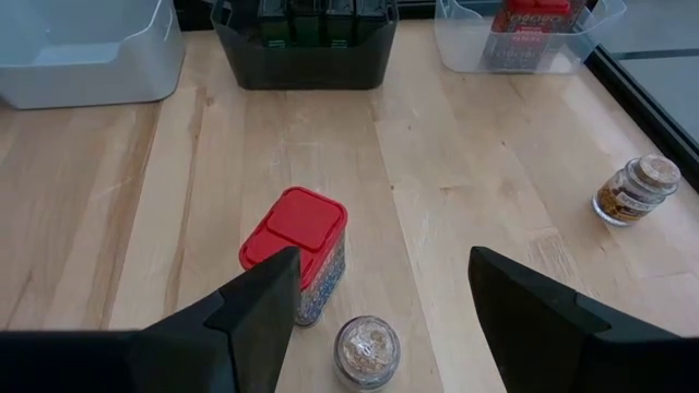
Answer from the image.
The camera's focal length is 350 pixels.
Input: How far is the jar at (644, 181) displaced sideways from the gripper fingers (mm)? Use signs: + is left.
Output: -227
Input: Robot, is the red boxy tin at (304, 222) under 200 millimeters from your finger tips?
Output: Yes.
Input: How much approach distance remains between the fingertips and the jar at (644, 181) (mm)?
Output: 174
